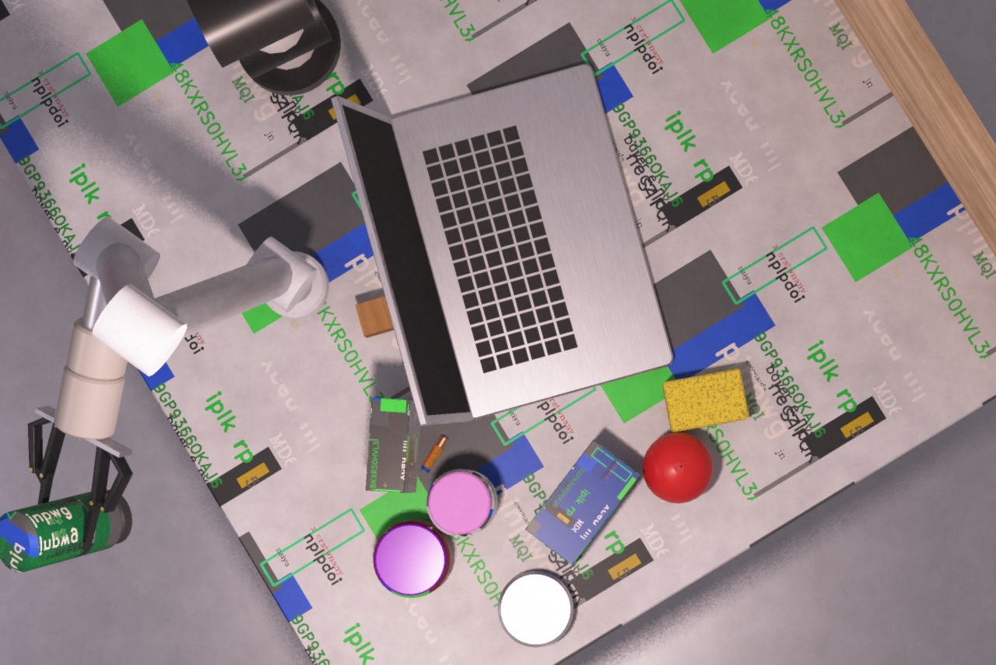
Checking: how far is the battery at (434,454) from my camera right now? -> 8.7 feet
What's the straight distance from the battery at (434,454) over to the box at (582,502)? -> 0.6 feet
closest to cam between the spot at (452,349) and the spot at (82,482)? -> the spot at (452,349)
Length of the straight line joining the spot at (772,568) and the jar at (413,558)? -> 3.4 feet
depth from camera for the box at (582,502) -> 8.5 feet
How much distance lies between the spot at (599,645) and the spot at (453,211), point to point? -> 3.4 feet
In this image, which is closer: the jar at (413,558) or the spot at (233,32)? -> the spot at (233,32)
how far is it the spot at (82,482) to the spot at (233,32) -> 4.9 feet
